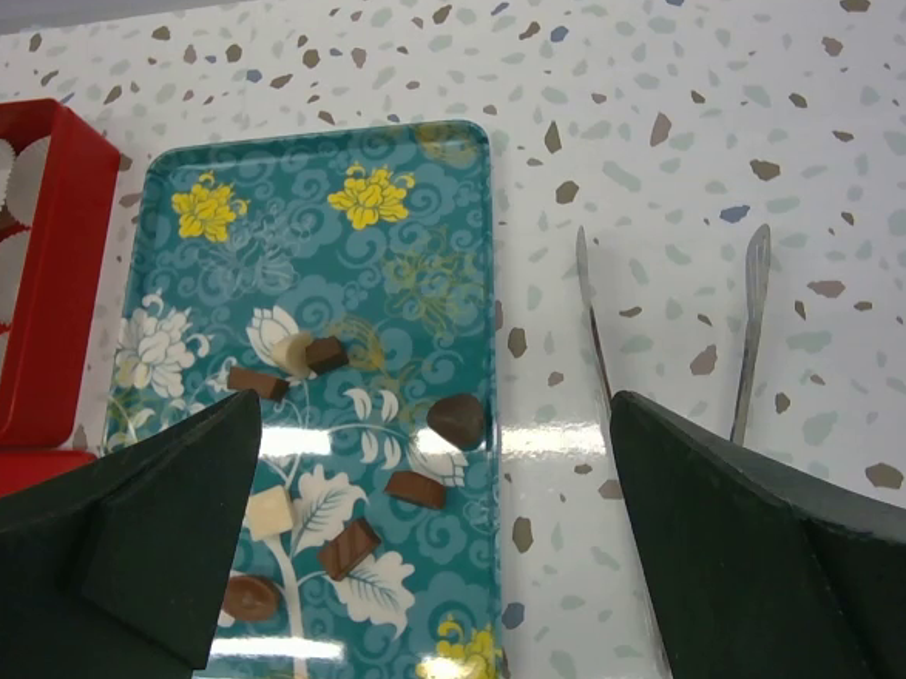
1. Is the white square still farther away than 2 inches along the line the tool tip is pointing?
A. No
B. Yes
B.
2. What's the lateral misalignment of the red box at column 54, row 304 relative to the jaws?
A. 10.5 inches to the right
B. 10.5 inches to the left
B.
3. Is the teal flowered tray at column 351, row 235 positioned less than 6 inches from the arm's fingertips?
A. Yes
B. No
B.
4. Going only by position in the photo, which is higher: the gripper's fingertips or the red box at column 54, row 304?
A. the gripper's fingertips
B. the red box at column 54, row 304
B.
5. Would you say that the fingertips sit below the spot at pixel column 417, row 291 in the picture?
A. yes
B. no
A.
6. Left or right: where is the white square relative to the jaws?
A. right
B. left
B.
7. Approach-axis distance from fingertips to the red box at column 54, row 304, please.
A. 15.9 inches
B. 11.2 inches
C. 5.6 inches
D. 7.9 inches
D.
